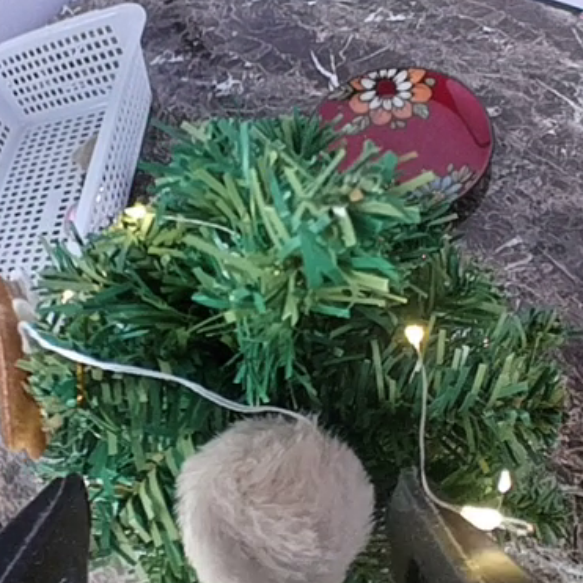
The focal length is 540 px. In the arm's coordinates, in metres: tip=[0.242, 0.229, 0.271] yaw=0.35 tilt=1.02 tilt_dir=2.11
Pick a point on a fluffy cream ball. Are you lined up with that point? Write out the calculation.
Fluffy cream ball: pixel (275, 509)
Where the gripper would land if it went straight down: (258, 508)
Gap right in the picture ≈ 0.003 m
Gap up in the picture ≈ 0.000 m
Picture right, in the arm's axes = (cos(yaw), sin(yaw)) = (cos(0.35), sin(0.35)) = (0.939, 0.343)
Picture up, in the arm's axes = (-sin(yaw), cos(yaw)) = (-0.343, 0.939)
Move = gap right × picture right + gap up × picture up = 0.003 × (0.939, 0.343) + 0.000 × (-0.343, 0.939) = (0.003, 0.001) m
New position = tip + move = (0.242, 0.229) + (0.003, 0.001) = (0.245, 0.230) m
Distance to move = √(0.003² + 0.001²) = 0.003 m
Lined up (within 0.02 m)? 0.003 < 0.02, so yes
